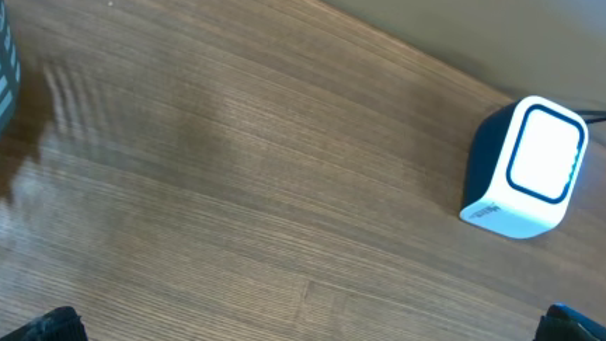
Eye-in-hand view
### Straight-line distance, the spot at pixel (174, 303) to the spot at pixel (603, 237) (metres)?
0.480 metres

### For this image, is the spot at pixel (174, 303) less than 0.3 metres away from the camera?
no

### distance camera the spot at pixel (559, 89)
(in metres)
0.504 metres

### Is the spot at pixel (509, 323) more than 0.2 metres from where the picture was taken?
yes

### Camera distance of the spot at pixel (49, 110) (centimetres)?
37.9 centimetres

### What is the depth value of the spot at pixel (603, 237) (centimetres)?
51.8 centimetres

